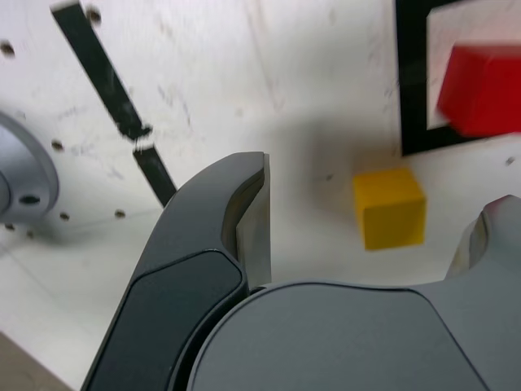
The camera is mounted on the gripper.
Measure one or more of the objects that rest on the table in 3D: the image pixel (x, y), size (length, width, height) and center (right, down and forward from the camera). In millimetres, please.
1. yellow cube: [391, 204], [42, 40, 39], [88, 8, 225] mm

